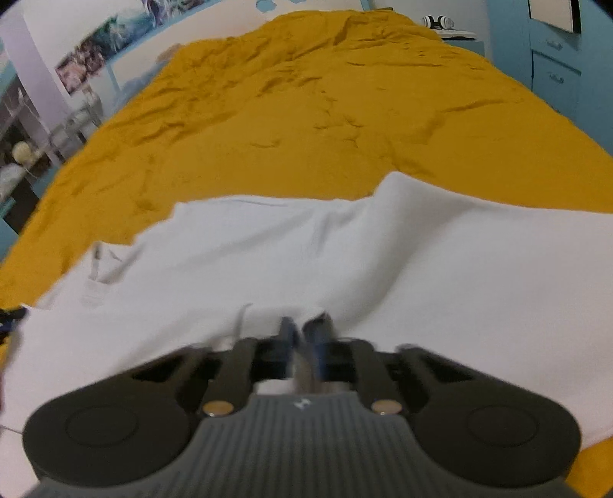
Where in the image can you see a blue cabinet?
[556,68]

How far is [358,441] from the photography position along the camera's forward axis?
46 millimetres

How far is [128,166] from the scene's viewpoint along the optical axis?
602 millimetres

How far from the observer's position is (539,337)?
109 mm

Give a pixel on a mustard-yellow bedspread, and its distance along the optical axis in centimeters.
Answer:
(306, 115), 39.9 centimeters

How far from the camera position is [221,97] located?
0.696 meters

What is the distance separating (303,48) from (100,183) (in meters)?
0.746

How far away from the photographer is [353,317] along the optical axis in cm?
15.6

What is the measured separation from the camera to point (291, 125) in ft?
1.268

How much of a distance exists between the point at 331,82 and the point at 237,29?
111.7 centimetres

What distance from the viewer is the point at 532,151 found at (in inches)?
8.28

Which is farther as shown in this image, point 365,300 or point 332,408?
point 365,300

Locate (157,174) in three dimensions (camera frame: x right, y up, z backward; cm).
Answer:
(-25.0, 14.9, -44.1)

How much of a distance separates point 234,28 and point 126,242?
1404 millimetres

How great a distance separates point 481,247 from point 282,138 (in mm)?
294

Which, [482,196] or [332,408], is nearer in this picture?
[332,408]

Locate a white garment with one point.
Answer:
(267, 252)

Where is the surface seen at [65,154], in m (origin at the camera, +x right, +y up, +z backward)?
(-1.550, 0.694, -1.319)

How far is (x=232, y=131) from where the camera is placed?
449 mm

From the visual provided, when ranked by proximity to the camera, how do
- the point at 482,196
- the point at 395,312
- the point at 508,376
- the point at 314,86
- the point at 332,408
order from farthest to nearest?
the point at 314,86, the point at 482,196, the point at 395,312, the point at 508,376, the point at 332,408
